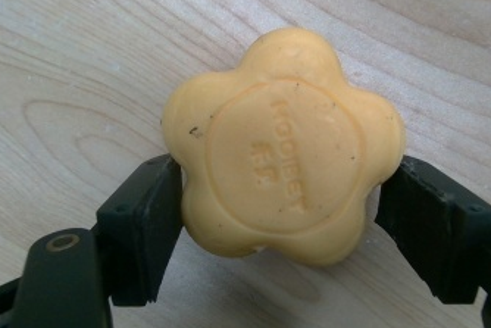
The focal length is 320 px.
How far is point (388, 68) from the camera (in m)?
0.108
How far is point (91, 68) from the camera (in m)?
0.109
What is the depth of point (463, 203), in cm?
6.7
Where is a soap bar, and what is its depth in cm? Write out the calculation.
Position in the image: (284, 140)
Endpoints: (196, 78), (359, 238)
Size in pixels = sqrt((359 - 196)^2 + (238 - 78)^2) = 228 px
Real size ≈ 5.2 cm
Distance = focal length * real size / size in pixels = 320 * 5.2 / 228 = 7.3 cm
